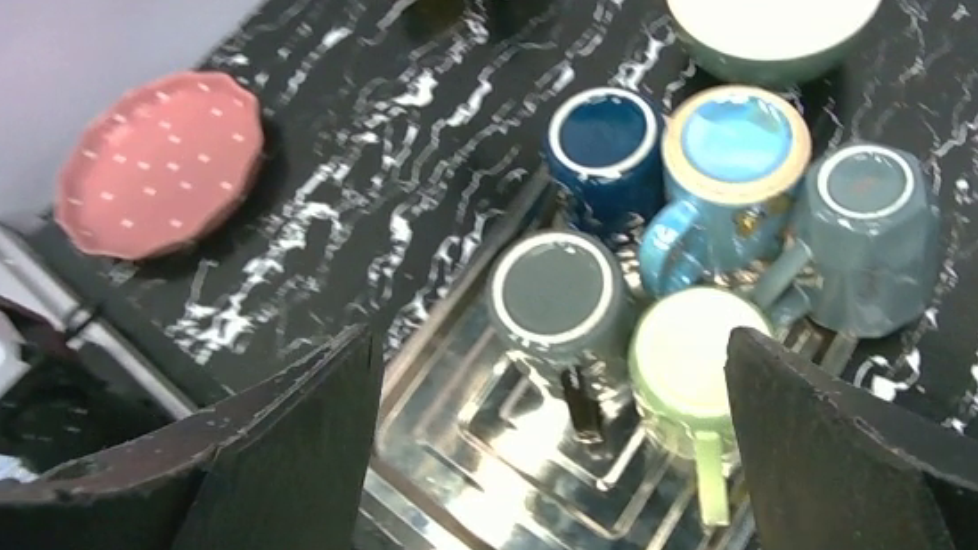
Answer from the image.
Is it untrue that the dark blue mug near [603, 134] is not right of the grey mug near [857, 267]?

no

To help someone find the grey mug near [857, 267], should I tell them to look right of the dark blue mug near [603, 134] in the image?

yes

